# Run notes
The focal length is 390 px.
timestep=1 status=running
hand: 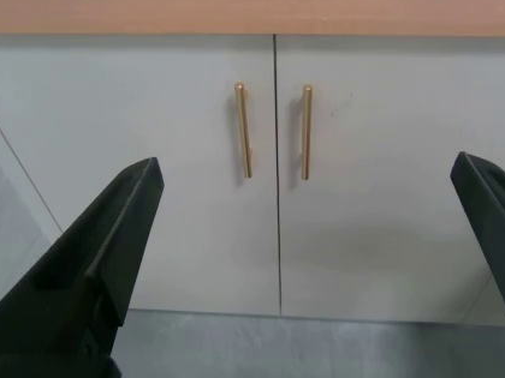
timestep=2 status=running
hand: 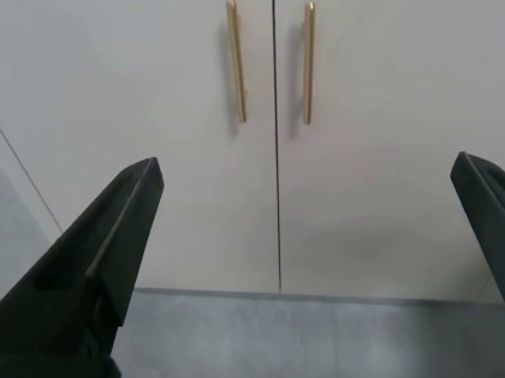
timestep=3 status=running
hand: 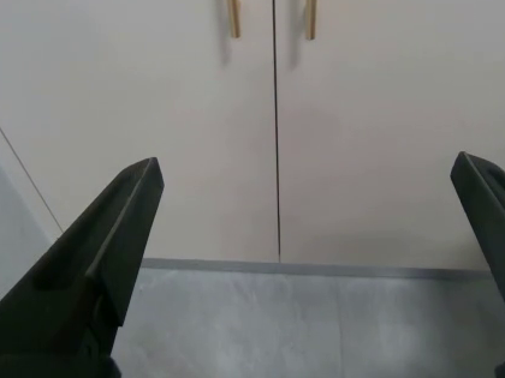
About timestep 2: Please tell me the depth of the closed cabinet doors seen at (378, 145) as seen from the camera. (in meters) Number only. 0.535
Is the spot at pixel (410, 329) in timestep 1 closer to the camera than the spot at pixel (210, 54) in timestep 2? no
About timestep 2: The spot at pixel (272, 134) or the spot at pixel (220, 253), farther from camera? spot at pixel (220, 253)
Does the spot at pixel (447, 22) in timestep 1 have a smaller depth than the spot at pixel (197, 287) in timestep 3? yes
